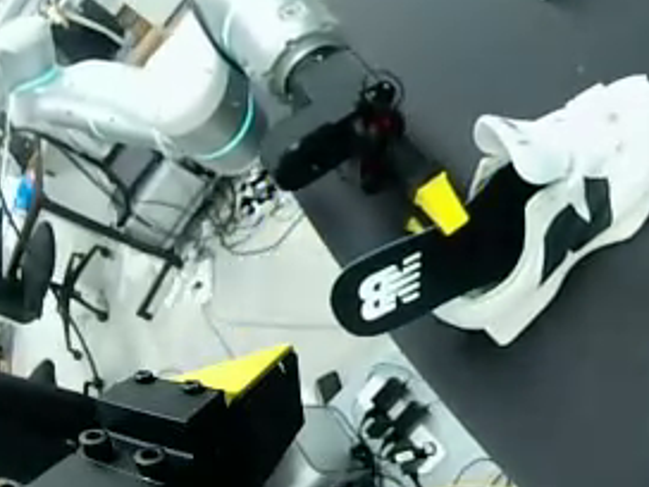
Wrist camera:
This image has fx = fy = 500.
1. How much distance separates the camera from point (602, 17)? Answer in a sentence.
From the lens, point (602, 17) is about 46 cm away.
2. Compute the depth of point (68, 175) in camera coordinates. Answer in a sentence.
Point (68, 175) is at a depth of 244 cm.
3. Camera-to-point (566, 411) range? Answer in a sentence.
The distance between the camera and point (566, 411) comes out to 39 cm.
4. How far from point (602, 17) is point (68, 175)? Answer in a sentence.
Point (602, 17) lies at a distance from point (68, 175) of about 261 cm.
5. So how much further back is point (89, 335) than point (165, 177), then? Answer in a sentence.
Along the depth axis, point (89, 335) lies beyond point (165, 177) by 80 cm.
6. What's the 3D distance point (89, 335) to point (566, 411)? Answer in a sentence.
Between point (89, 335) and point (566, 411), the distance is 293 cm.
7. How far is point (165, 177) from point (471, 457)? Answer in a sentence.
The distance from point (165, 177) to point (471, 457) is 152 cm.
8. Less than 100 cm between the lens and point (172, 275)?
no
